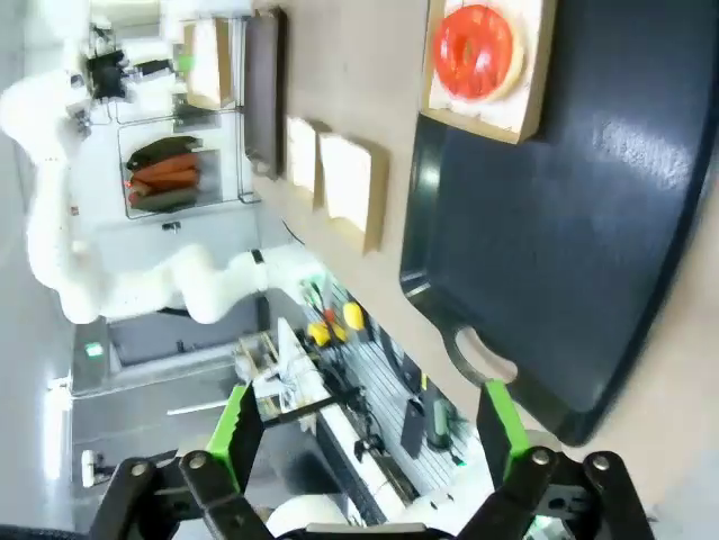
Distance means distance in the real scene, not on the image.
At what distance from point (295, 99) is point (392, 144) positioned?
34.2 centimetres

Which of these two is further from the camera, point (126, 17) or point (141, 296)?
point (126, 17)

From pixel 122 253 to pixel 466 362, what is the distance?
448.9 cm

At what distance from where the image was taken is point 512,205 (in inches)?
13.47

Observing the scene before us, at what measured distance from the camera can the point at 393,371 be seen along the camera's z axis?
0.915 m

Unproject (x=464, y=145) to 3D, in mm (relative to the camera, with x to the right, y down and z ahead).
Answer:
(103, -123, 380)

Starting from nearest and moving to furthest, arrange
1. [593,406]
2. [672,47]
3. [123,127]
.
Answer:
[672,47], [593,406], [123,127]

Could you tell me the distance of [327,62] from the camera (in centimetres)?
60.0

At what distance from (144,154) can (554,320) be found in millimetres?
4168

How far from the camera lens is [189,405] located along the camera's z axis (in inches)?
144.60

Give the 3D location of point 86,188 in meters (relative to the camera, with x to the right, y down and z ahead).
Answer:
(-2.776, -0.844, 3.441)

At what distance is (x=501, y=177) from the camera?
34.8 centimetres

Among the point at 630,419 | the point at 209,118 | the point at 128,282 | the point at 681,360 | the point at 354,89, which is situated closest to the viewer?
the point at 681,360

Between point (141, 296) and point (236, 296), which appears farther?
point (236, 296)

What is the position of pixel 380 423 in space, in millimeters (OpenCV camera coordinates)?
(56, 401, 1015)

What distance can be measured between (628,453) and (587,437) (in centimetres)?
4.6

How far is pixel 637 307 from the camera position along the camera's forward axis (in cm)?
24.7

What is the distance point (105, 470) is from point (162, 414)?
3.276m

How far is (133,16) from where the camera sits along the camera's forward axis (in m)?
2.890

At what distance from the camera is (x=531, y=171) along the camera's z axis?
31.5 centimetres

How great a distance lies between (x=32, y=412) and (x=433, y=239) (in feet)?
11.459

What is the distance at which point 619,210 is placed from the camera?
0.250m

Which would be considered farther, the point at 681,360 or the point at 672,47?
the point at 681,360
